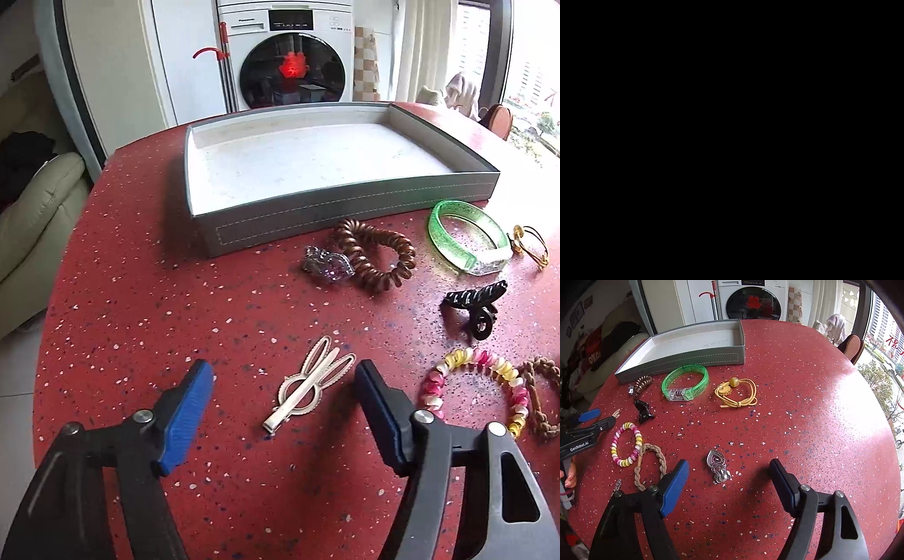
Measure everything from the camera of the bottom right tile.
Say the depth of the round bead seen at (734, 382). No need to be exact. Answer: 7 in
